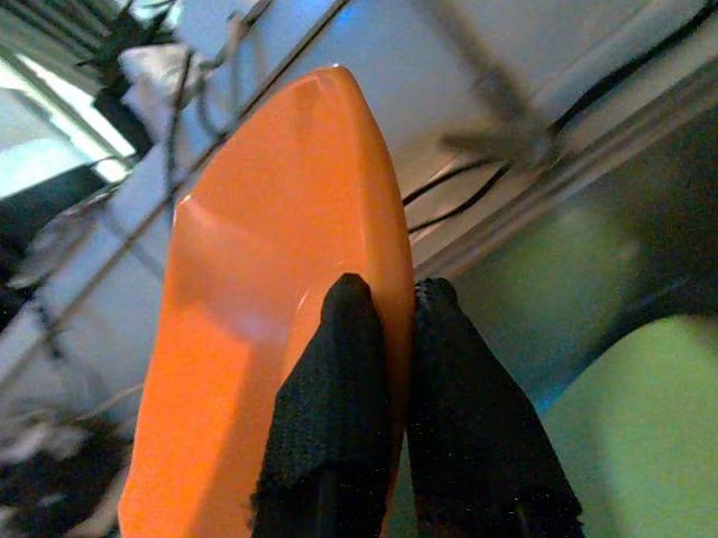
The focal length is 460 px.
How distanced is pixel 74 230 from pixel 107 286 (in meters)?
0.096

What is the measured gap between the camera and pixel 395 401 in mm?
77

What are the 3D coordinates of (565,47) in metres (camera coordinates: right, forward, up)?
(0.166, 0.352, 0.175)

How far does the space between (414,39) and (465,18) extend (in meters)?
0.042

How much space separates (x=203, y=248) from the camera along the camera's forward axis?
22.9 centimetres

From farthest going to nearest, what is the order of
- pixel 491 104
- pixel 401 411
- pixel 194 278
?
pixel 491 104 → pixel 194 278 → pixel 401 411

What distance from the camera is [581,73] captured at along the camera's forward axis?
35.8cm

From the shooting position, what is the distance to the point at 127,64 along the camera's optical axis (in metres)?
0.404

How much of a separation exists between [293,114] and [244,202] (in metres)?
0.060

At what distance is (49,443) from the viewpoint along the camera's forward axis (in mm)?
602

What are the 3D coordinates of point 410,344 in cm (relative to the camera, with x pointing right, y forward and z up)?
(1.0, 8.1, -1.4)

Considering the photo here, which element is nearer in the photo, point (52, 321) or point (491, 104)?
point (491, 104)

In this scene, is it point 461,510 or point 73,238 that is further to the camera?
point 73,238

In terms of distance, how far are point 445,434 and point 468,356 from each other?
13mm

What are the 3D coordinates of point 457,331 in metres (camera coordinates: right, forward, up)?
(0.017, 0.075, -0.011)

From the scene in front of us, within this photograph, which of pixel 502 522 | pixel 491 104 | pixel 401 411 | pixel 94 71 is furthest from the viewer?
pixel 94 71

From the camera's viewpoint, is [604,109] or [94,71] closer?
[604,109]

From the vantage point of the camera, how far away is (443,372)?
6.9 cm

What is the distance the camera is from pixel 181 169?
16.42 inches

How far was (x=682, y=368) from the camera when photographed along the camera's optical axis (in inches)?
11.32

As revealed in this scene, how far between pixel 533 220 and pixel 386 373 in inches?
11.41

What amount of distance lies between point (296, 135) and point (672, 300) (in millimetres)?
331

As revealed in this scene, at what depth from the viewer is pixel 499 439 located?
6.0 centimetres
